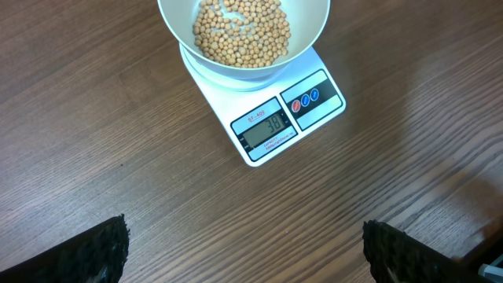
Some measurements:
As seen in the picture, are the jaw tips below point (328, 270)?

No

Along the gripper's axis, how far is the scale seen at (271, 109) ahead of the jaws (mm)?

229 mm

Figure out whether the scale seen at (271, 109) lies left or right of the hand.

Right

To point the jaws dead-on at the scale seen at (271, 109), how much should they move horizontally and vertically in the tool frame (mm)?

Right: 24 mm, down: 30 mm

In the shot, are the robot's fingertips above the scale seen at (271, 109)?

No

